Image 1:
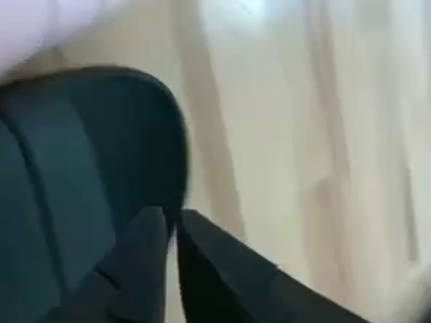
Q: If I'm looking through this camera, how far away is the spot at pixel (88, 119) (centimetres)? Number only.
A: 16.1
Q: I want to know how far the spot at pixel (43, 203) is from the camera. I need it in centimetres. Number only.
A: 14.5
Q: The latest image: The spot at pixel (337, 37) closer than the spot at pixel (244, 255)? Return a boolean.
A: False
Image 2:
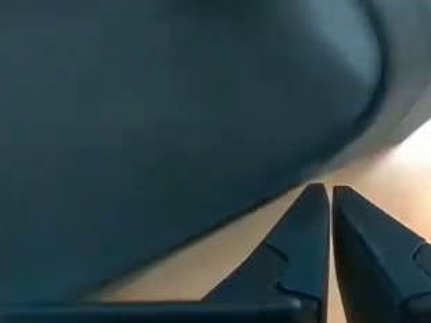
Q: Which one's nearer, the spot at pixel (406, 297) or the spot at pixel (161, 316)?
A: spot at pixel (161, 316)
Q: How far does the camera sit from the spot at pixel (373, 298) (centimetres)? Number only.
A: 7.2
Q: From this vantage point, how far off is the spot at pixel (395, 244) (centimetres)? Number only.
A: 7.1
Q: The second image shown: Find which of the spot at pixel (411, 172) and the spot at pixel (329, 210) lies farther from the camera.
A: spot at pixel (411, 172)
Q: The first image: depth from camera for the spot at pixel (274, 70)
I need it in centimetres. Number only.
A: 26.3
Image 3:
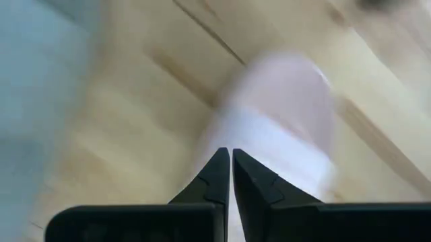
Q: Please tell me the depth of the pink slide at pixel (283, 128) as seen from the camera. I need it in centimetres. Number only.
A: 19.5
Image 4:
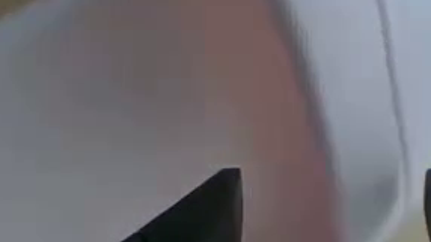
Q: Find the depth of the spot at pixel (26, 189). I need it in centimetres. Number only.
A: 13.5
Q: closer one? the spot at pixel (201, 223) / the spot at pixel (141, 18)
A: spot at pixel (201, 223)
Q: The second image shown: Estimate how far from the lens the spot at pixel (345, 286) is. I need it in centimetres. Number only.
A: 9.1
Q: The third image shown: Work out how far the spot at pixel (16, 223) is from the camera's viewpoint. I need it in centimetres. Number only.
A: 18.1
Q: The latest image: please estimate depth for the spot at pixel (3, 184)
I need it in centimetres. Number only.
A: 13.2
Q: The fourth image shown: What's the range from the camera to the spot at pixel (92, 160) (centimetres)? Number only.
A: 13.7
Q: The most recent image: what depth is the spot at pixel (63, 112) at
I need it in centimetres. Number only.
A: 13.1
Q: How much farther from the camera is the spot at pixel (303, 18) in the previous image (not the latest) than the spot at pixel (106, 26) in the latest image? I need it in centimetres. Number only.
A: 5.4
